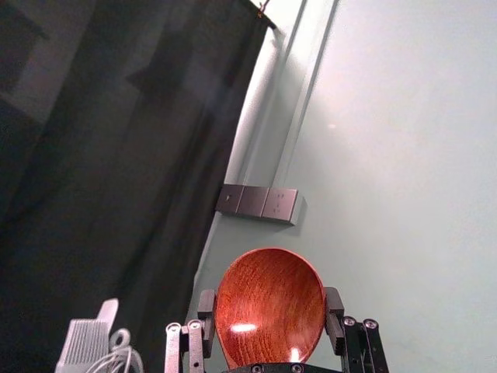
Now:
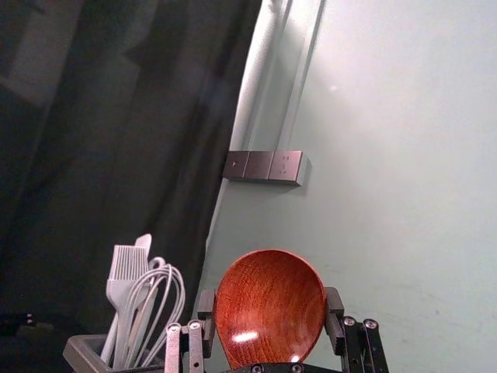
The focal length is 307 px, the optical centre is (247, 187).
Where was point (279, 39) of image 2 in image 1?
[279, 74]
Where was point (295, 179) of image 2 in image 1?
[289, 219]
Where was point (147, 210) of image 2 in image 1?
[134, 243]
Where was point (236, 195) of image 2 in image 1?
[228, 230]
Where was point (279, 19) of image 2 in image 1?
[281, 54]
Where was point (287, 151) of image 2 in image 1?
[282, 188]
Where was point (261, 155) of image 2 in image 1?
[256, 190]
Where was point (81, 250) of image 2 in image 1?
[60, 283]
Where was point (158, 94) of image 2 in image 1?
[155, 124]
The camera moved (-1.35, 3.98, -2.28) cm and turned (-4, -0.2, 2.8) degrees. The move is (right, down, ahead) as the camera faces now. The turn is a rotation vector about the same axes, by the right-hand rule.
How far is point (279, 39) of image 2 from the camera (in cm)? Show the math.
Same point in image 1: (279, 74)
Lens distortion: small
Corrected for the turn = (279, 74) rotated by (4, 0.2, -2.8) degrees = (275, 47)
Disparity in y = 47 − 39 = 8 px, too small to triangulate
Depth by eye ≈ 101.7 cm
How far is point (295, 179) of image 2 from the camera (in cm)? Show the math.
Same point in image 1: (289, 219)
Lens distortion: small
Corrected for the turn = (289, 219) rotated by (4, 0.2, -2.8) degrees = (291, 195)
Disparity in y = 195 − 179 = 16 px
Pixels from centre = 195 − 187 = 8 px
Depth = (focal length × move down − pixels from centre × move ahead) / disparity = (307 × 3.98 − 8 × (-2.28)) / 16 = (1221.86 − (-18.24)) / 16 = 1240.1 / 16 = 77.5 cm
